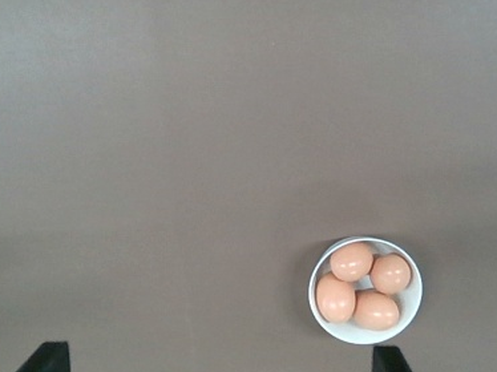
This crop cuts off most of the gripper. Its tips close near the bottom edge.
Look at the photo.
Input: How far should you strafe to line up with the small smooth orange-brown egg near (391, 273)?
A: left by 149mm
B: right by 149mm
Output: B
Input: Please say distance from gripper finger tip until the bowl near (346, 332).
A: 214mm
B: 408mm
C: 781mm
D: 1494mm
Output: B
Input: Is the small smooth orange-brown egg near (391, 273) still farther away than 150mm along the line the tool tip is pointing?
A: No
B: Yes
Output: B
